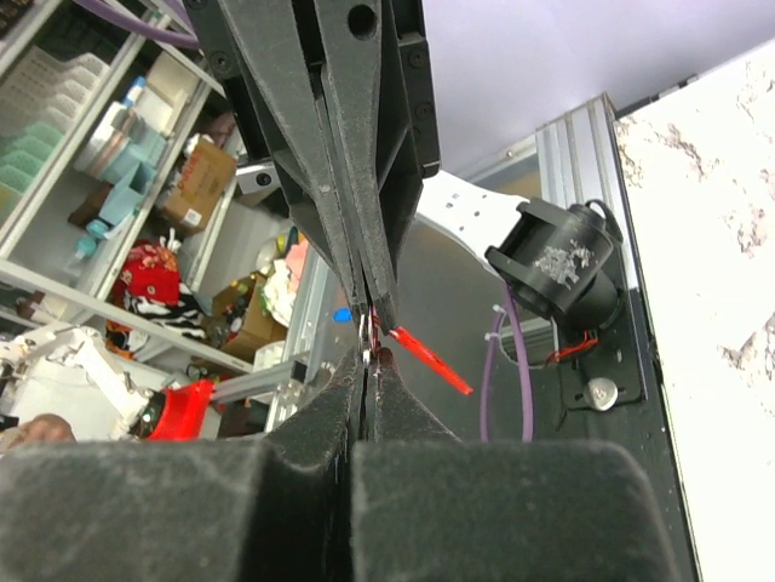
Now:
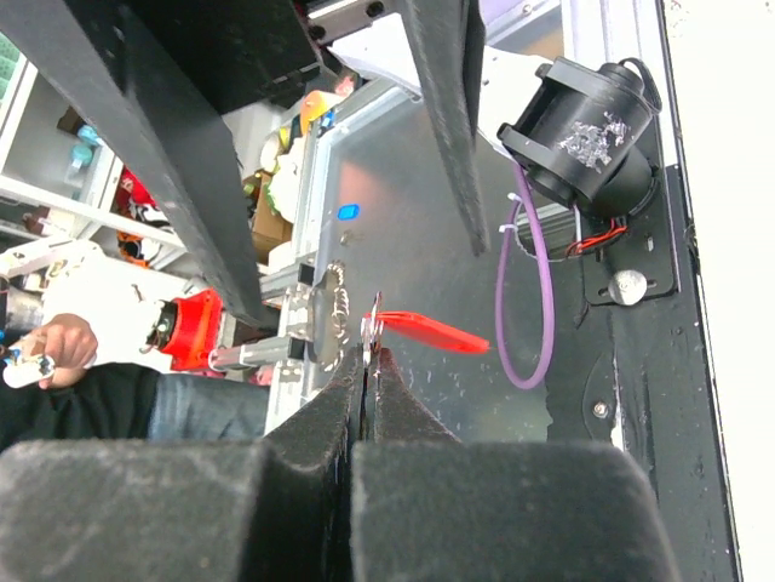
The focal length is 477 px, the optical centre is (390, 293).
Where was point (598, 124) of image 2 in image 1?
[566, 249]
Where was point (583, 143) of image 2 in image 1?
[554, 263]
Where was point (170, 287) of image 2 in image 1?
[152, 380]
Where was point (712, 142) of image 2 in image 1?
[666, 271]
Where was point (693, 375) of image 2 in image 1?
[663, 477]
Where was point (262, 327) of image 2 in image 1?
[248, 423]
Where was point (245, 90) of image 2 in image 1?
moved
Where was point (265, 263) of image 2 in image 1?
[251, 362]
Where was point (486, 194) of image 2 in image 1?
[472, 308]
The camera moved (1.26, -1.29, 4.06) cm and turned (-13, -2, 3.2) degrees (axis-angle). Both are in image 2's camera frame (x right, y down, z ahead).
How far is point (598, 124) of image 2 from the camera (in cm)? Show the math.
Match in image 1: (566, 249)
Lens distortion: small
With the camera's turn undone = (566, 249) rotated by (13, 2, -3.2) degrees = (589, 123)
Disparity in x = 589 - 598 = -9 px, too small to triangulate
Depth by eye ≈ 30.0 cm
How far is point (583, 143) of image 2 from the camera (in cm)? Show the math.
Match in image 1: (554, 263)
Lens distortion: small
With the camera's turn undone = (554, 263) rotated by (13, 2, -3.2) degrees = (575, 139)
Disparity in x = 575 - 583 = -8 px, too small to triangulate
Depth by eye ≈ 30.3 cm
